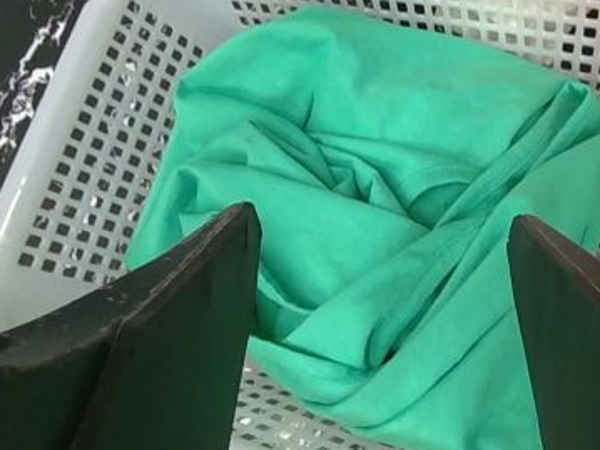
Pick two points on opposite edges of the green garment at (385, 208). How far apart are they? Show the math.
True span ≈ 20.1 cm
Edge pixels: (322, 415), (439, 34)
Span in pixels = √((439 - 322)² + (415 - 34)²) = 399 px
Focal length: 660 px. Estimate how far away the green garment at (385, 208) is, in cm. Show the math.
Depth = focal length · true span / span in pixels = 660 · 20.1 / 399 = 33.2 cm
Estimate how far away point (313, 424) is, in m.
0.304
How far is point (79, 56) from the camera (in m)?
0.364
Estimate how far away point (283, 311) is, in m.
0.314
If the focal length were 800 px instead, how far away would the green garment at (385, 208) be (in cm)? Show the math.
Depth = focal length · true span / span in pixels = 800 · 20.1 / 399 = 40.3 cm
